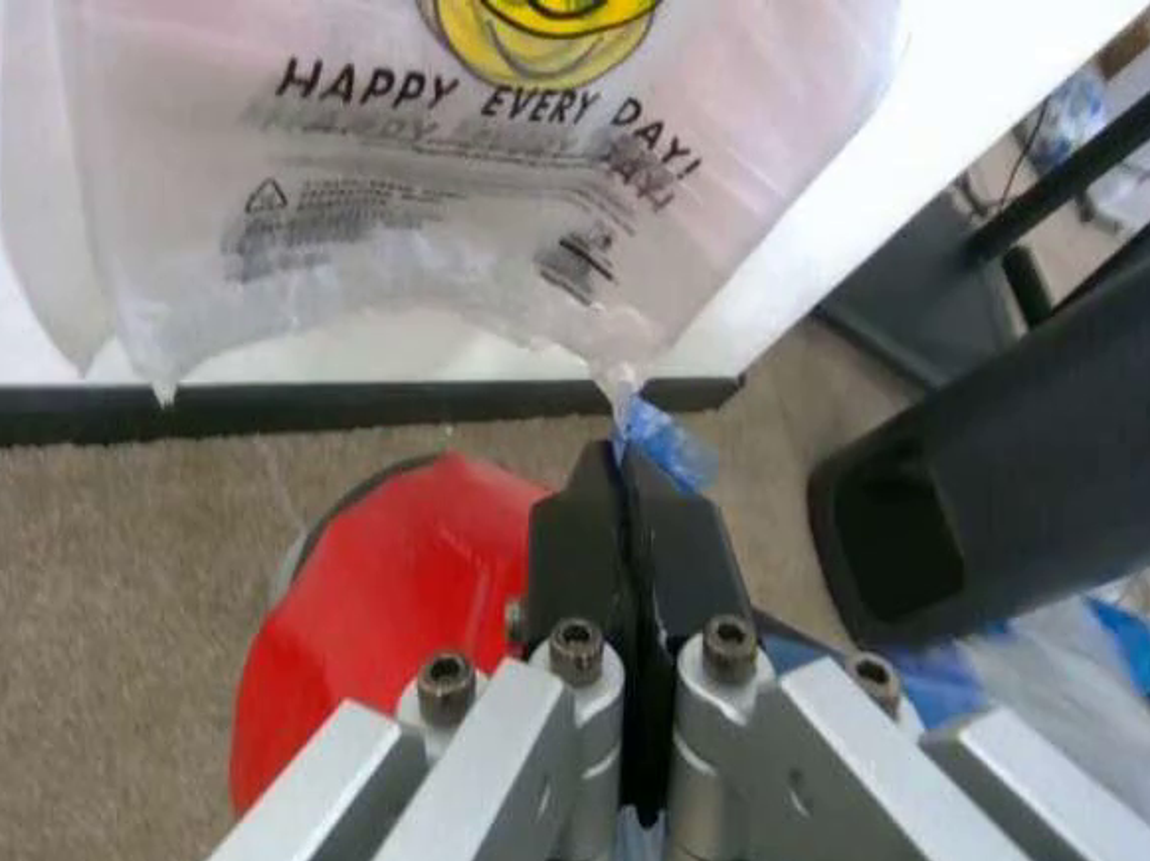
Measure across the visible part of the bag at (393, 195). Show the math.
Actual span: about 32.2 cm
Edges: (86, 195), (796, 195)
Span in pixels = 796 - 86 = 710 px
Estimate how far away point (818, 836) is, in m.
0.071
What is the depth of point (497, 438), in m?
0.637
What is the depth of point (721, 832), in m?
0.088
